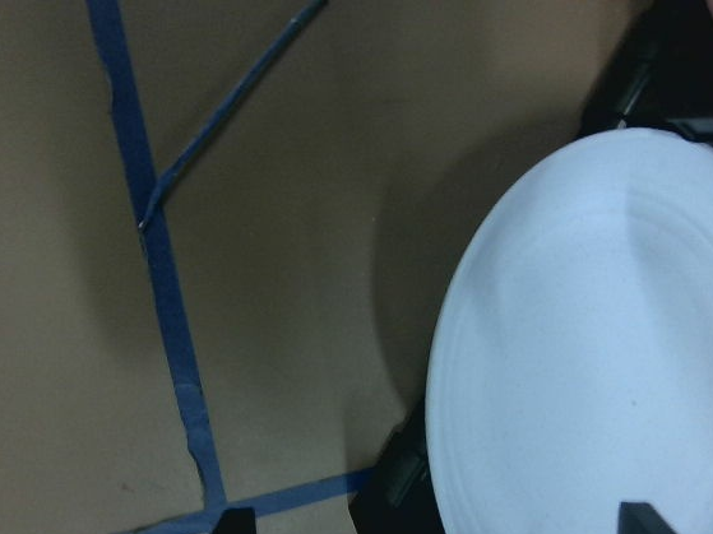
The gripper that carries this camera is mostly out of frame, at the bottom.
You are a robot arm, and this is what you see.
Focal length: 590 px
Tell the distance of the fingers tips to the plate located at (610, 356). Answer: about 0.12 m
